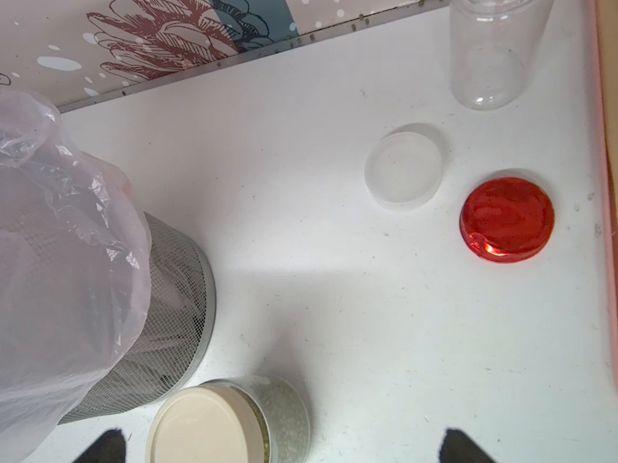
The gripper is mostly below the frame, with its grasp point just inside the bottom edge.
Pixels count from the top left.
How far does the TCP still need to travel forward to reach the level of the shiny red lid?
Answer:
Around 19.9 cm
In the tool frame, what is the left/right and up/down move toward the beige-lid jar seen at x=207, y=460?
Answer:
Left by 4.6 cm, down by 12.7 cm
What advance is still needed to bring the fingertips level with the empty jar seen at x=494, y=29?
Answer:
Around 21.1 cm
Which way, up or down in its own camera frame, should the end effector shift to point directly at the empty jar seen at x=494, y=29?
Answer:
Up
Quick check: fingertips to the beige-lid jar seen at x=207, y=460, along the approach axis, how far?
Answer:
Around 8.3 cm
